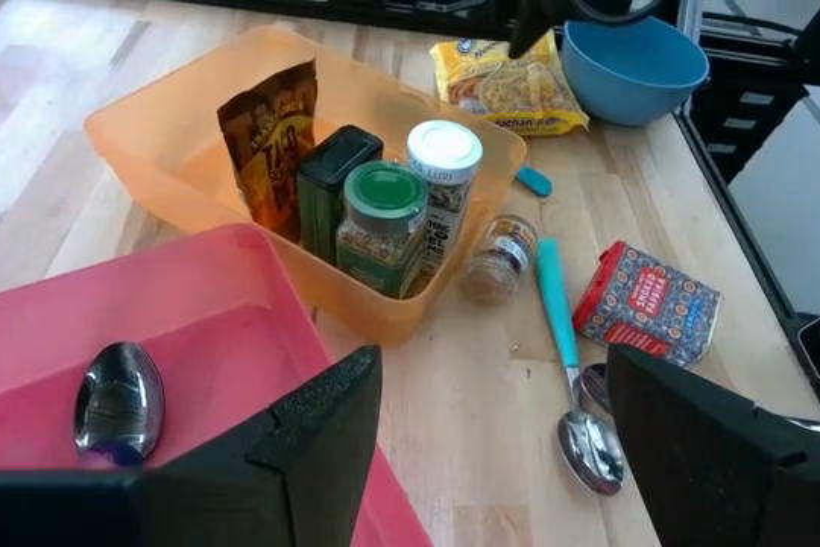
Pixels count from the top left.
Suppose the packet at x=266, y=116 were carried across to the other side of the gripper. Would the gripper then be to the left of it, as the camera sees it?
yes
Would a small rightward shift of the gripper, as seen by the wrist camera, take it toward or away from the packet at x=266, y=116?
away from
